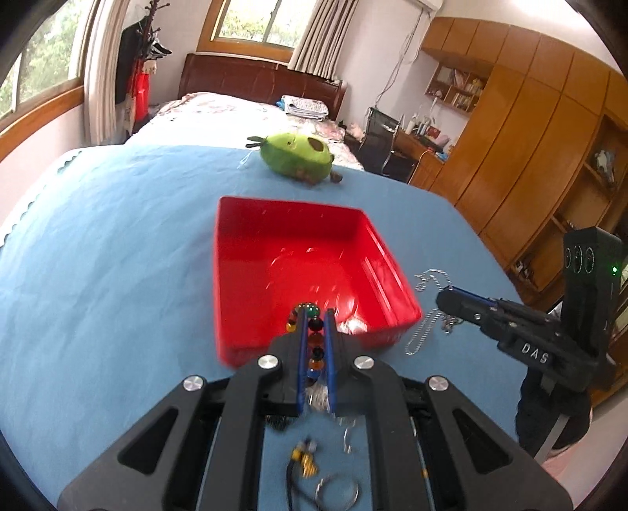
depth to pixel 238,231 = 37 cm
camera depth of pixel 387,286 = 35 cm
depth of pixel 475,83 = 170 cm
camera range to pixel 506,228 = 136 cm
viewer distance to pixel 409,309 = 30 cm
pixel 244,221 camera range = 37 cm
